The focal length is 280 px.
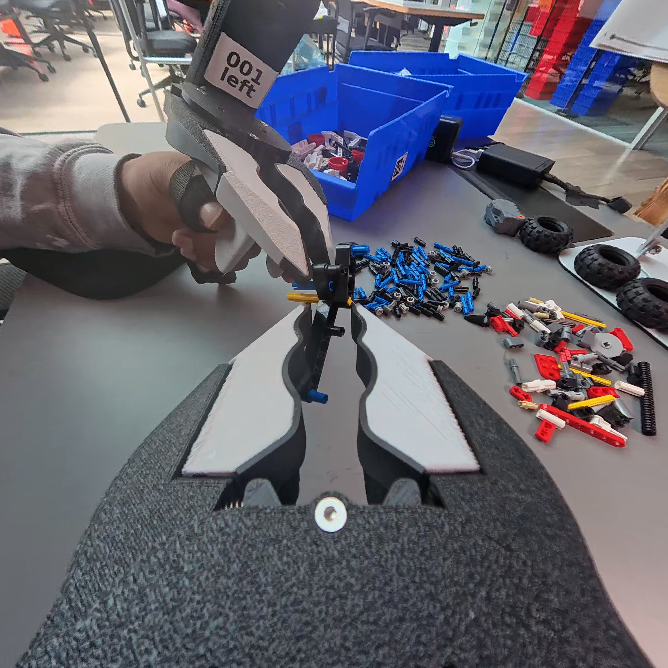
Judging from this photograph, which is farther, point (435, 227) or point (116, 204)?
point (435, 227)

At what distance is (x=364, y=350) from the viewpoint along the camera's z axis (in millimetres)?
101

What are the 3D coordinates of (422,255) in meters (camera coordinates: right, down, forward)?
(0.102, -0.091, 0.322)

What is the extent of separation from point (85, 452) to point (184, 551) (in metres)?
0.189

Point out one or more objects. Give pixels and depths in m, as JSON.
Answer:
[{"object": "yellow axle", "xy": [302, 297], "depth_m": 0.138}, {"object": "small black lego assembly", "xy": [340, 275], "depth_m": 0.124}]

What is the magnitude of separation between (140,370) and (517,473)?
0.243m

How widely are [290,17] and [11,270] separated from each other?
16.90 inches

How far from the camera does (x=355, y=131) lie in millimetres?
535

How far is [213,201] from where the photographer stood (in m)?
0.157

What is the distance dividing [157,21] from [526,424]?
3.949 metres

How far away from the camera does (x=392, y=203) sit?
40.2cm

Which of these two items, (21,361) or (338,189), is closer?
(21,361)

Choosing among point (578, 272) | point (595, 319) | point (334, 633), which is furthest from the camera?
point (578, 272)

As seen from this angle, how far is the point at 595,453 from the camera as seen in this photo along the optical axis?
0.647 ft

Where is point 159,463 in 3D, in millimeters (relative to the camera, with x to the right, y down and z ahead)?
(-40, 30, 64)

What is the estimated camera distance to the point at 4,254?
26.7cm

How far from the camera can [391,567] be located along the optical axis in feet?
0.148

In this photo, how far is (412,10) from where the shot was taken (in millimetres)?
2296
